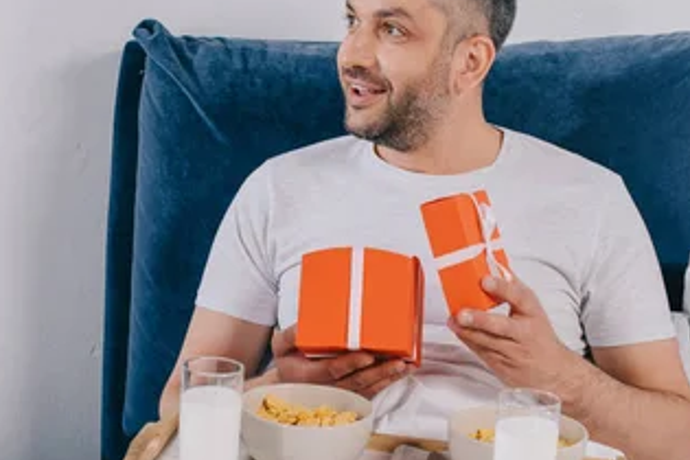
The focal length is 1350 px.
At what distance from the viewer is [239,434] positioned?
4.57 feet

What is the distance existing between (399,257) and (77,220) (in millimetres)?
881

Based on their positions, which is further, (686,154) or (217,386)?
(686,154)

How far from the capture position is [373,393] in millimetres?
1605

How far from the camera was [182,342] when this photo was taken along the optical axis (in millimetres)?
1932

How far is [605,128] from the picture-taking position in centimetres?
190

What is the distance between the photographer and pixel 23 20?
2136mm

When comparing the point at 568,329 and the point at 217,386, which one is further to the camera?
the point at 568,329

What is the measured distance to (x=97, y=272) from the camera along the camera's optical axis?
7.25ft

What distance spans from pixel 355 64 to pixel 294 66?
171 mm

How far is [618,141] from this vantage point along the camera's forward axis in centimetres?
190

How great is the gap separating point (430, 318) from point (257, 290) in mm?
245

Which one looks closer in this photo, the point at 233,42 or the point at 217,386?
the point at 217,386

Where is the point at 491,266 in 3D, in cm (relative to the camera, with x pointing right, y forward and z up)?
(16, 150, -4)

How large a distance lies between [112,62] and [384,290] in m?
0.86

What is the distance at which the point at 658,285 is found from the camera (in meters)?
1.80

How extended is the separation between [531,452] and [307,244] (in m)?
0.61

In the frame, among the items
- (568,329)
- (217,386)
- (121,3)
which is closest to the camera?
(217,386)

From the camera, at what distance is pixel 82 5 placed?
6.98ft

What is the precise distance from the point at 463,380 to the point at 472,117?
1.19 feet

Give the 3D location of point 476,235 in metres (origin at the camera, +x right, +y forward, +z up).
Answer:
(0.14, 1.48, -0.01)

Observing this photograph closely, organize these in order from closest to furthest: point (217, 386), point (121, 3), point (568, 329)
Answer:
1. point (217, 386)
2. point (568, 329)
3. point (121, 3)

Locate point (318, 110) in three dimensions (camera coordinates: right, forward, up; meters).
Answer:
(-0.04, 1.91, 0.17)
